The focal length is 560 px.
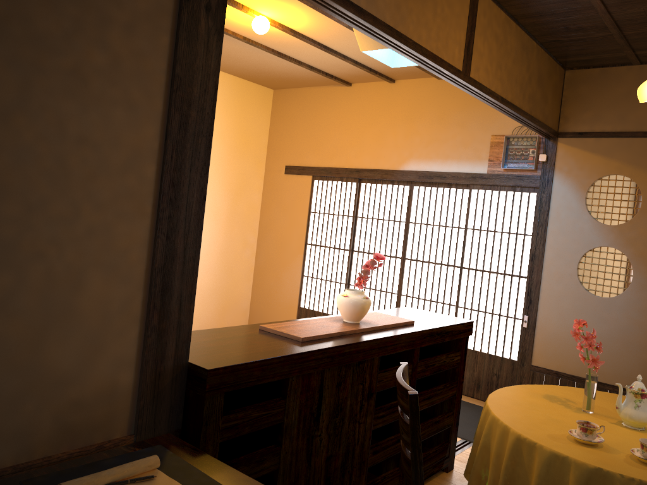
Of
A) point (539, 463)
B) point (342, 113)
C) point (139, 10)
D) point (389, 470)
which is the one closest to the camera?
point (139, 10)

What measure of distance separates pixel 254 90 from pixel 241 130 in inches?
20.9

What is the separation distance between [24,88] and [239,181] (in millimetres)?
5336

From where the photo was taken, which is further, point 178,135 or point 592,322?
point 592,322

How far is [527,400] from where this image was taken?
293 cm

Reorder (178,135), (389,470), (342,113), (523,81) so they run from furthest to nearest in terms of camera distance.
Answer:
(342,113)
(523,81)
(389,470)
(178,135)

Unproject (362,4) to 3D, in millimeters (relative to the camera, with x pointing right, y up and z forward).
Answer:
(180, 1010, 2552)

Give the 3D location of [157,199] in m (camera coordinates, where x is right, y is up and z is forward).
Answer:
(-0.54, 0.09, 1.82)

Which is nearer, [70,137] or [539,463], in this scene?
[70,137]

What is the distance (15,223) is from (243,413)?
3.47 feet

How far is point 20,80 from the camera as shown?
1.46 m

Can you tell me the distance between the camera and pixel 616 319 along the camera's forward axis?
4.53m

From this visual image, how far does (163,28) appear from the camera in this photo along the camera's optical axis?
1.77 m

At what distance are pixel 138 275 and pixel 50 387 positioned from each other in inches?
15.9

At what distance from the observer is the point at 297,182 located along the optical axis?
6.75 metres

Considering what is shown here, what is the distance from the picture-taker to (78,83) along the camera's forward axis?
5.18ft

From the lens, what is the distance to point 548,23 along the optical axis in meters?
3.90

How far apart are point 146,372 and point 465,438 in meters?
3.07

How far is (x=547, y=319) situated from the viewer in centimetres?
486

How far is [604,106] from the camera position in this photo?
467 cm

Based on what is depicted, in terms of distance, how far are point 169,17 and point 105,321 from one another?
3.20 ft

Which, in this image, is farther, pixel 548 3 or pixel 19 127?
pixel 548 3

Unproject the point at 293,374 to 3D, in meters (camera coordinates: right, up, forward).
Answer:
(-0.12, -0.59, 2.25)
